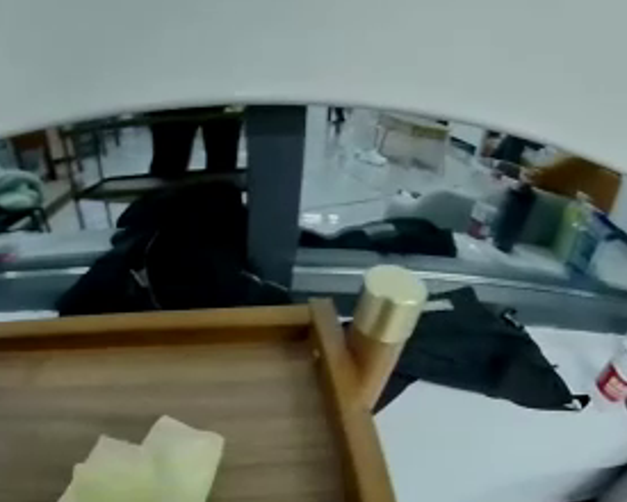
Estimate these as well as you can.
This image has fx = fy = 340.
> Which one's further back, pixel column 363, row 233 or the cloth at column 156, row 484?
pixel column 363, row 233
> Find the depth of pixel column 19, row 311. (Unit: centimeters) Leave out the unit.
53.7
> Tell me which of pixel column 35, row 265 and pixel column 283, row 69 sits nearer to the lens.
pixel column 283, row 69
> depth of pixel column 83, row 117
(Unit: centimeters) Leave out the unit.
35.6
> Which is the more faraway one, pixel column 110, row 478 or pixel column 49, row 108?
pixel column 49, row 108
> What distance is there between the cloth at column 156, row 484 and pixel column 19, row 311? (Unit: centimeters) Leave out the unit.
71.5
